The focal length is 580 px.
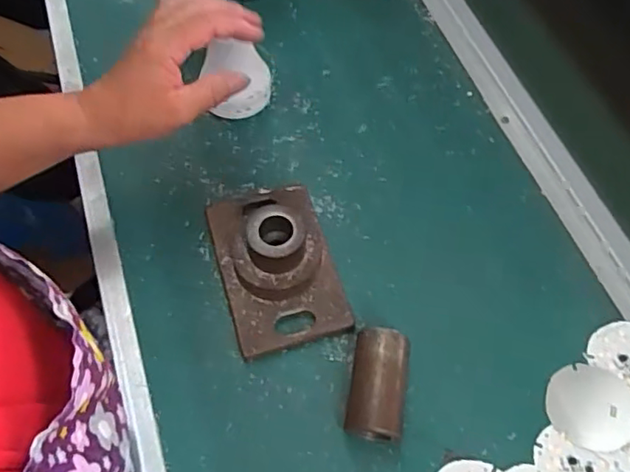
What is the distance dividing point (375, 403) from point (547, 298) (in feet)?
0.590

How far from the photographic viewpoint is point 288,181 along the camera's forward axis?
0.514 m

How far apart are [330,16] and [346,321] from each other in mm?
354

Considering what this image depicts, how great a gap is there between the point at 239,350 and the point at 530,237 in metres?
0.264

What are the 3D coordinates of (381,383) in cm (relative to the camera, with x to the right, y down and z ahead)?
(4.4, 9.9, 38.8)

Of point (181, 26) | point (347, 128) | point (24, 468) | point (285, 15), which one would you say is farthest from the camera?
point (285, 15)

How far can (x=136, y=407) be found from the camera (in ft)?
1.325

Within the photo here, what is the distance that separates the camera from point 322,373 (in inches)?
16.87

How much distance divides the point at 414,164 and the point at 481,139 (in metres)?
0.072

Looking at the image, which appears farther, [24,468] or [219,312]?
[219,312]

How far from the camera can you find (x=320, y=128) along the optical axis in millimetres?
545

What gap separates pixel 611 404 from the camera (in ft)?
1.370

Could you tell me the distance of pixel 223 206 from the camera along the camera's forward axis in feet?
1.634

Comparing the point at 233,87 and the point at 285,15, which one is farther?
the point at 285,15

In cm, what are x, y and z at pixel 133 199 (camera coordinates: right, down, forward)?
(-15.7, -3.1, 49.8)

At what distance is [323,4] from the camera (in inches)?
24.98

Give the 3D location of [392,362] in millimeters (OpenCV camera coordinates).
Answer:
(53, 87, 396)

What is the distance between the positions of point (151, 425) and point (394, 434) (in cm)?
16.9

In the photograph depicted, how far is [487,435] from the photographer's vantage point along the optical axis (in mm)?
412

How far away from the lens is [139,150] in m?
0.526

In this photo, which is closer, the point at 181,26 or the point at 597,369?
the point at 181,26

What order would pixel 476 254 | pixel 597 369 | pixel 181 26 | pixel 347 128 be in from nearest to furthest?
1. pixel 181 26
2. pixel 597 369
3. pixel 476 254
4. pixel 347 128
